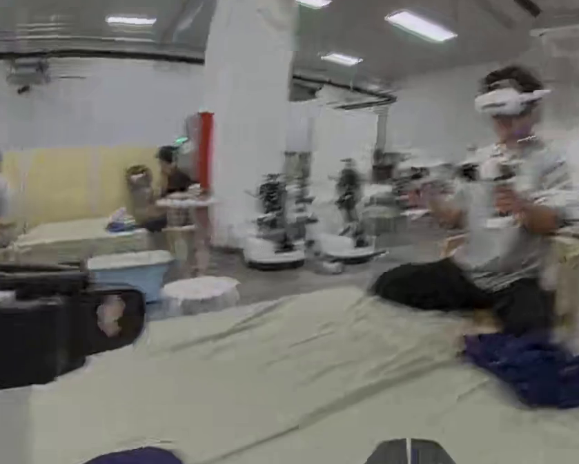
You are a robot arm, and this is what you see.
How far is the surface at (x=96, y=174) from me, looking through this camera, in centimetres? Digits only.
495.1
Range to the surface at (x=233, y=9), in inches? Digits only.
174.5
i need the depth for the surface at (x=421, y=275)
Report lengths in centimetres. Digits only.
136.4
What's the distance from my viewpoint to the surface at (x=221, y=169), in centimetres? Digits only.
471.3
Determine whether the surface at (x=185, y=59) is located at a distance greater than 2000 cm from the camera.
nope
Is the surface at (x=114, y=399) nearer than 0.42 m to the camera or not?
nope
